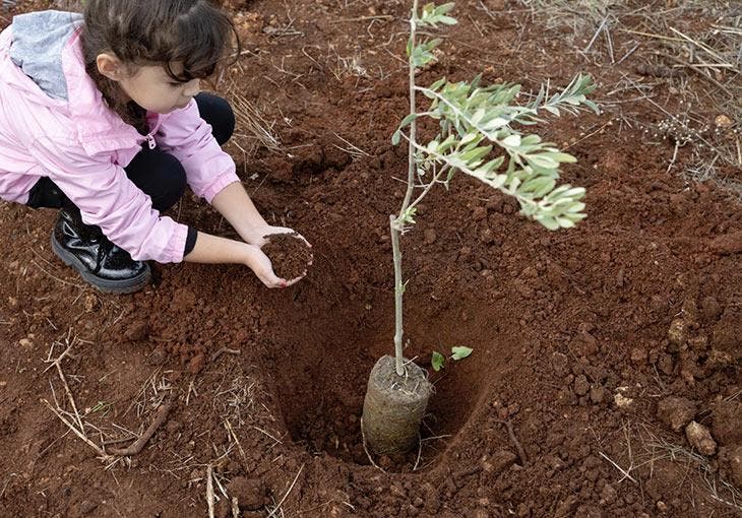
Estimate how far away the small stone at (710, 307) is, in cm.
224.6
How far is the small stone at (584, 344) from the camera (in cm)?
224.0
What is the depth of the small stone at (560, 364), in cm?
220.9
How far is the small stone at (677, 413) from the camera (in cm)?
206.4
